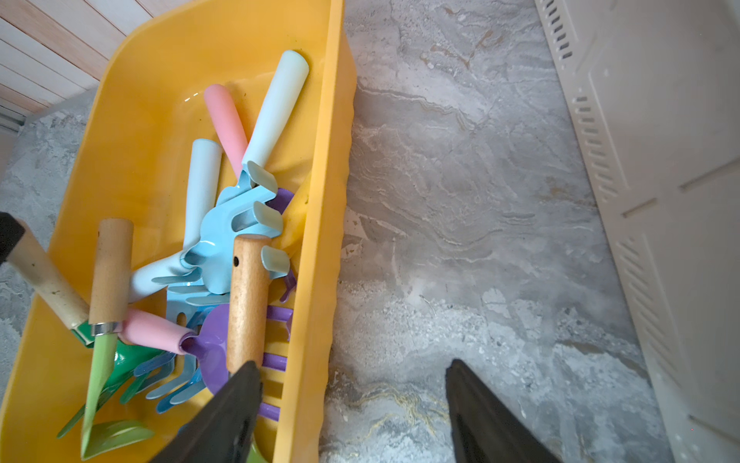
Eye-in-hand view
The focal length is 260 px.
Tell me the distance between the camera and the pink handle at <150, 330>. Use cm. Roughly is fine. Number only.

18

Give me the longest visible dimension of the pink handle at <150, 330>. Use cm. Roughly is fine. Number only.

5

Estimate how far from the lens the wooden handle at <250, 275> is. Use cm. Roughly is fine. Number only.

16

